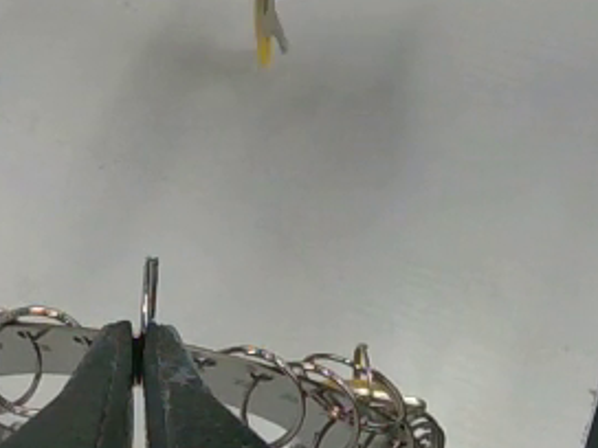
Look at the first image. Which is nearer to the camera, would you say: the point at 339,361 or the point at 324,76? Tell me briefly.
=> The point at 339,361 is nearer the lens.
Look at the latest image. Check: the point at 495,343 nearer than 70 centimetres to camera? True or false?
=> True
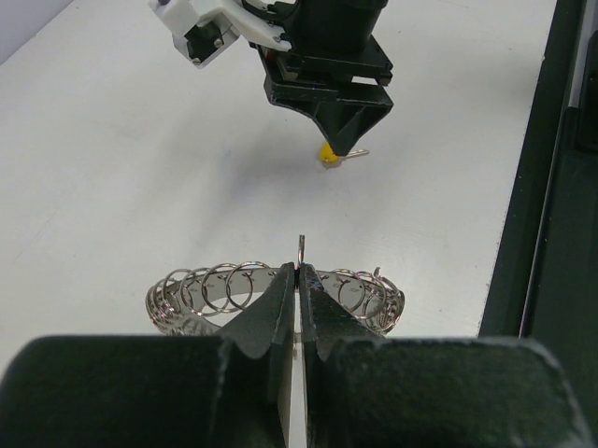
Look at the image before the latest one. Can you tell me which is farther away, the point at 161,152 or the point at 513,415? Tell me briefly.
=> The point at 161,152 is the farther one.
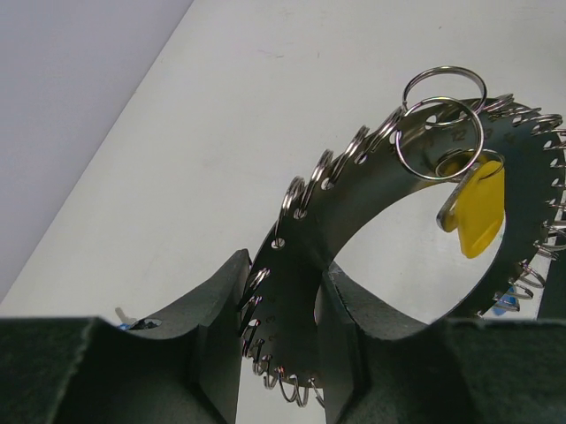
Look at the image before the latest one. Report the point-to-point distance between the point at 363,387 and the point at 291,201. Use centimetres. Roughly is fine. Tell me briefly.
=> Just about 36 centimetres.
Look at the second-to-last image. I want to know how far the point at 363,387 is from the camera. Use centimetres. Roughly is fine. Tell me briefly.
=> It's roughly 3 centimetres from the lens.
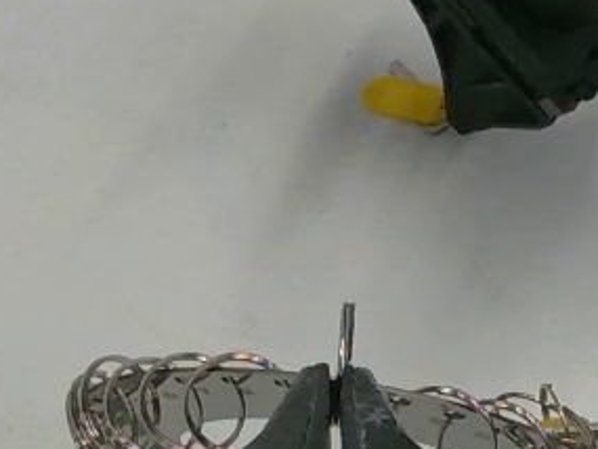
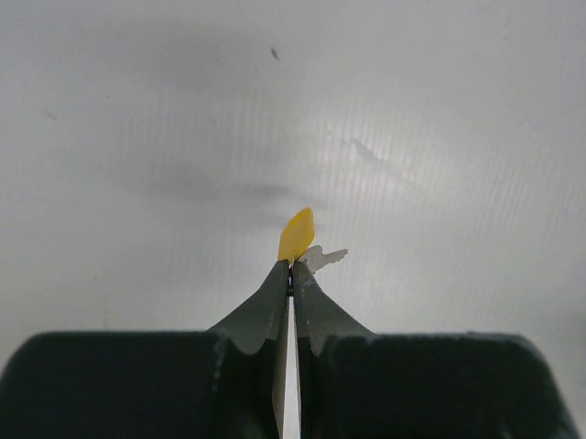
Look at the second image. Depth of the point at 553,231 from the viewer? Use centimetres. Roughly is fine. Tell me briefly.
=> 35 centimetres or so.
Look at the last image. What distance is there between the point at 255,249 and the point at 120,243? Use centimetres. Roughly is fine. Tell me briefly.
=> 8 centimetres
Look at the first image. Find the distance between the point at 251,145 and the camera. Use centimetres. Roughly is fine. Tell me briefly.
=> Approximately 40 centimetres.
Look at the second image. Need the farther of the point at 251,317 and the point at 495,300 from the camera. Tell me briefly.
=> The point at 495,300 sits farther back.
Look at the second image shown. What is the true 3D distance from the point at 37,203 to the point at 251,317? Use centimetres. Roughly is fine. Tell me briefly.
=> Close to 43 centimetres.
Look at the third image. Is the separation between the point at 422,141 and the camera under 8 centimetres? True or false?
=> False
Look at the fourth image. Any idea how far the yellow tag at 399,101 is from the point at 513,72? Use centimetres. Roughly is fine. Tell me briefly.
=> Just about 11 centimetres.
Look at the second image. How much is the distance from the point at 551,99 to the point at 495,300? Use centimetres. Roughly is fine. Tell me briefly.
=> Just about 27 centimetres.
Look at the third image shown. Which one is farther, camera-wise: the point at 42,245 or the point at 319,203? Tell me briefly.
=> Farther: the point at 42,245
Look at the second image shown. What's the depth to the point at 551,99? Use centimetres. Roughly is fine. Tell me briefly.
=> It's roughly 43 centimetres from the lens.
